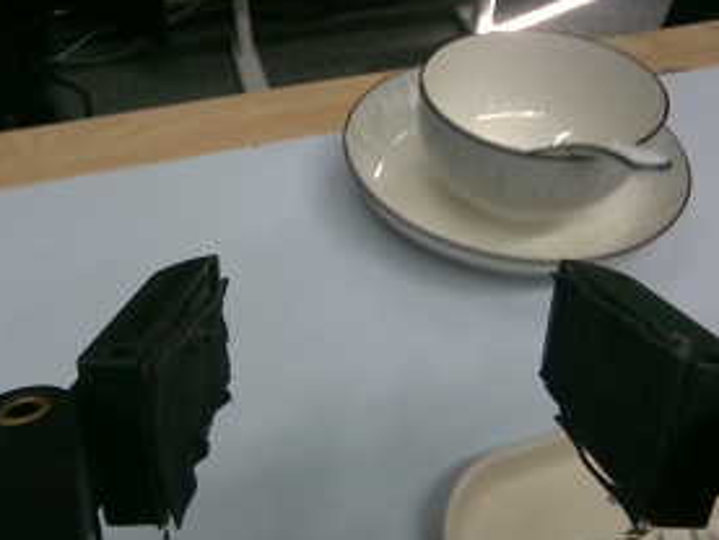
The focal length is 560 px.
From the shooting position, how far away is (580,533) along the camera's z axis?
7.77 inches

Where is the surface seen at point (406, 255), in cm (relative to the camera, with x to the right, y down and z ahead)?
(2.4, -0.7, 29.2)

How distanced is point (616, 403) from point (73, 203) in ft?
1.011

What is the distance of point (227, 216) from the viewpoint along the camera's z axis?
0.308 meters

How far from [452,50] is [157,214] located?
18.2cm

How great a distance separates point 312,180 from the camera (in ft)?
1.085

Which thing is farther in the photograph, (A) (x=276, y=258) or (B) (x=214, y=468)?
(A) (x=276, y=258)

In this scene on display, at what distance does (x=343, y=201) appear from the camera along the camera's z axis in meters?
0.320

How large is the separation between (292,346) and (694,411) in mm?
195

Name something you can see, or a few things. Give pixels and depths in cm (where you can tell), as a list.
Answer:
- spoon (619, 151): 22.1 cm
- bowl (543, 115): 31.9 cm
- saucer (382, 183)

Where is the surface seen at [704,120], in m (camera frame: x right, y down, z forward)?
(0.229, -0.099, 0.383)

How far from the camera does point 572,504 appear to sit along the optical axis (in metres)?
0.204

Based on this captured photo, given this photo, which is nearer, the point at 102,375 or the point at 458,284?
the point at 102,375

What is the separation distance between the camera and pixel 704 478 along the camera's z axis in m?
0.076

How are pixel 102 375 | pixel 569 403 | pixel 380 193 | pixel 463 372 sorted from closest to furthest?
pixel 102 375
pixel 569 403
pixel 463 372
pixel 380 193

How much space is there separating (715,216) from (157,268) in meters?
0.303

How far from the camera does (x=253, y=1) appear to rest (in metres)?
1.945

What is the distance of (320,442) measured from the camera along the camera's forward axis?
0.222 m
